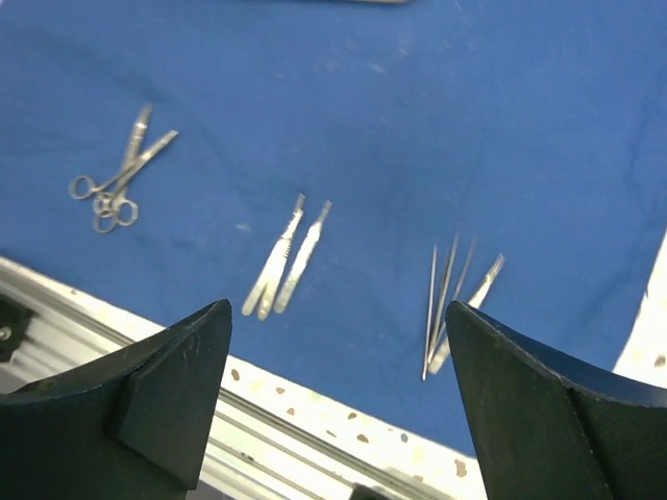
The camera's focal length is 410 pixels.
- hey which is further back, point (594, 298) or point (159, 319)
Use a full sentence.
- Between point (594, 298) and point (159, 319), the greater distance from the camera belongs to point (159, 319).
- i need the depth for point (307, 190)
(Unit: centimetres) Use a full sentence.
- Point (307, 190) lies at roughly 41.8 cm from the camera.
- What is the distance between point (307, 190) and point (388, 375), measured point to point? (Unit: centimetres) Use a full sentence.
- The Euclidean distance from point (307, 190) to point (388, 375) measures 20.3 cm.
